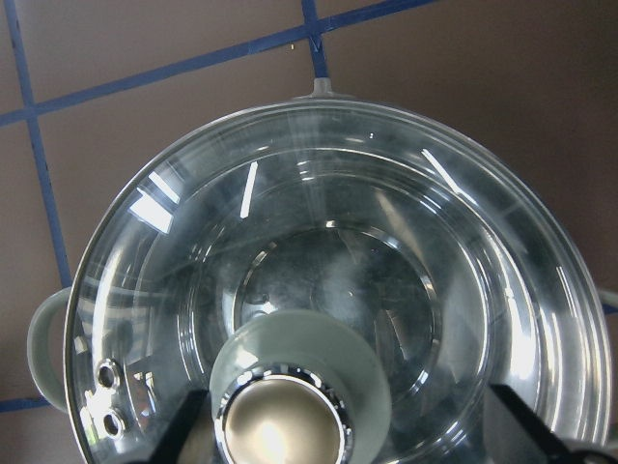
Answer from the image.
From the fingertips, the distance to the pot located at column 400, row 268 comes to 133 mm.
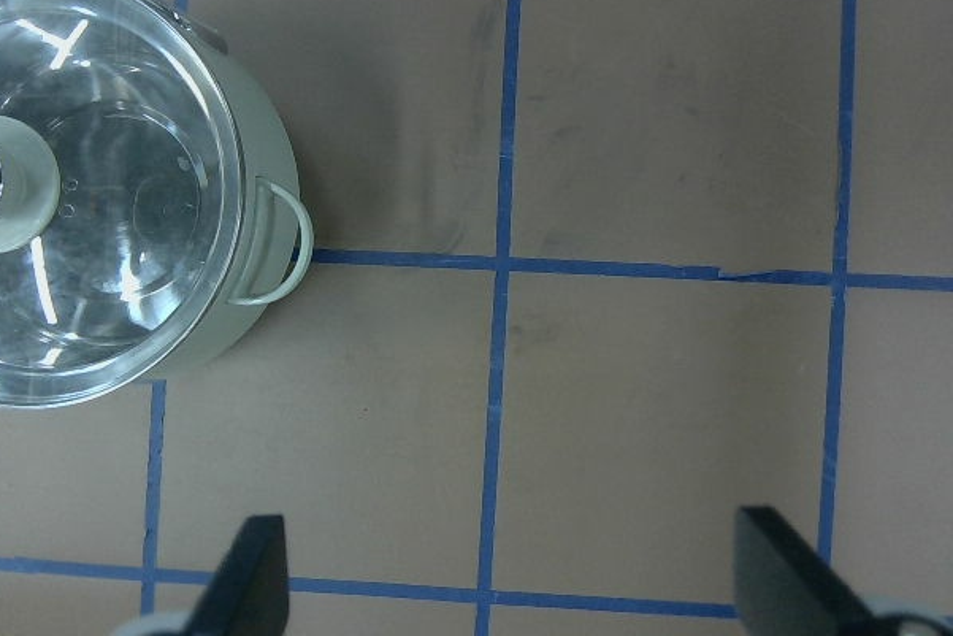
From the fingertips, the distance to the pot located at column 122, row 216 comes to 369 mm.
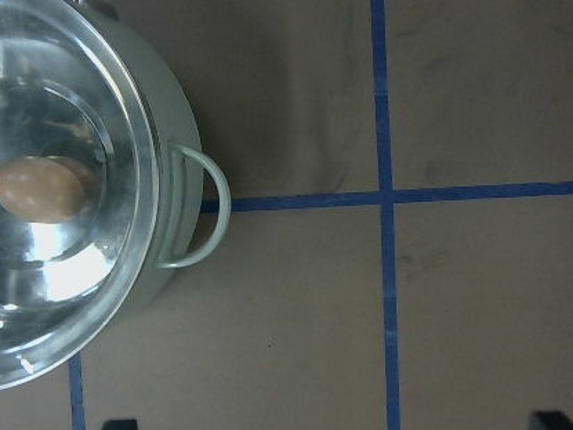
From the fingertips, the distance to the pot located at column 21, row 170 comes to 301 mm.
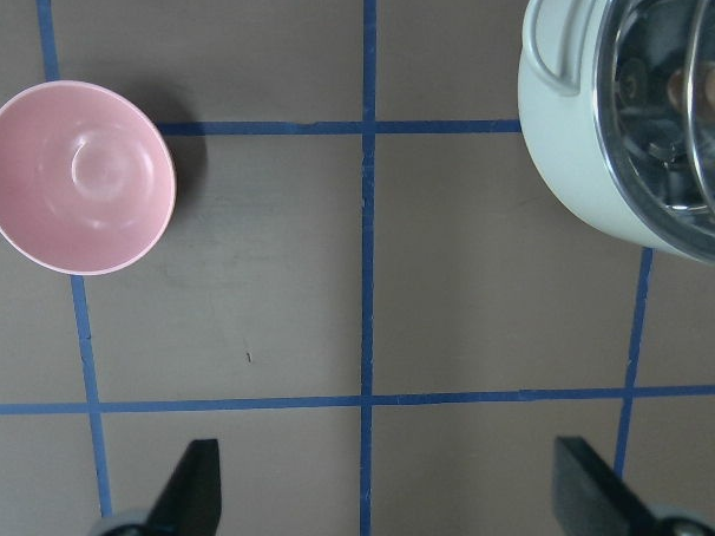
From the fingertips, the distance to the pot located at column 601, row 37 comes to 255 mm.
